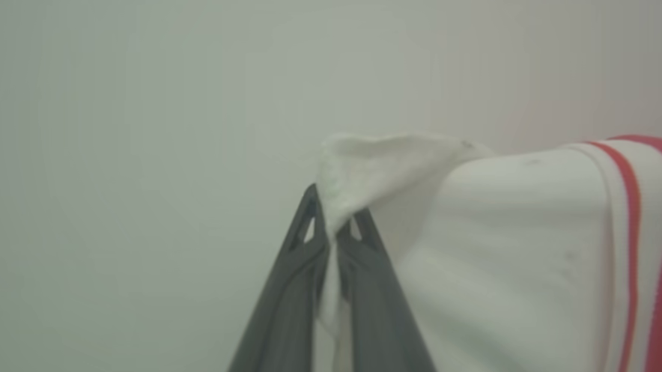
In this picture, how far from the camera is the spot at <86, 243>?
About 26.5 cm.
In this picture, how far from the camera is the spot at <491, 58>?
About 21.8 cm.
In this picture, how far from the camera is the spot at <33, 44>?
About 25.4 cm.
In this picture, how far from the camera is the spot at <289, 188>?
About 24.7 cm.
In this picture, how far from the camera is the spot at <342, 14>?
About 23.0 cm.
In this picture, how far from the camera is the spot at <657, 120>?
About 21.7 cm.
